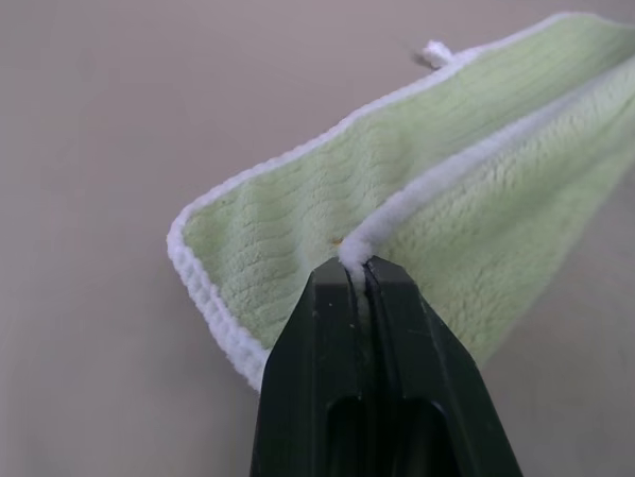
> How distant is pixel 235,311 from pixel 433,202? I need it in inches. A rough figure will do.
Roughly 2 in
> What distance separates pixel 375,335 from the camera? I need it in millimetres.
Roughly 71 mm
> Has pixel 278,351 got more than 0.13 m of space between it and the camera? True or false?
False
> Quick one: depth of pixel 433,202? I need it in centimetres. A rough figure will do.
Roughly 10 cm
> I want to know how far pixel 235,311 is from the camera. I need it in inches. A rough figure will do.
Roughly 4 in
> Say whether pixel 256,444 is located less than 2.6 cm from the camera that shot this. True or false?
False
